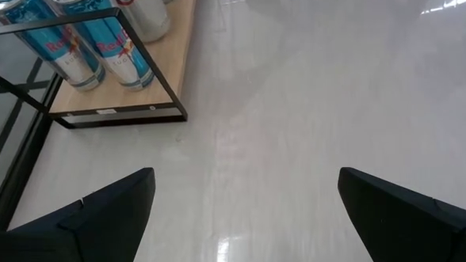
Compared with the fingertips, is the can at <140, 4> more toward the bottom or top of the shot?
top
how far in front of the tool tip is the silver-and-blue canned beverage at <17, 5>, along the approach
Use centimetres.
19.8 centimetres
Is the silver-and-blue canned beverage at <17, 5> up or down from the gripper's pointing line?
up
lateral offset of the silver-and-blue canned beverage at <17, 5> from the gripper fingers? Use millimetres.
226 millimetres to the left
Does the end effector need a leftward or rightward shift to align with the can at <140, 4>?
left
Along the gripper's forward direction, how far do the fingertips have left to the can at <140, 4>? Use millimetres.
283 millimetres
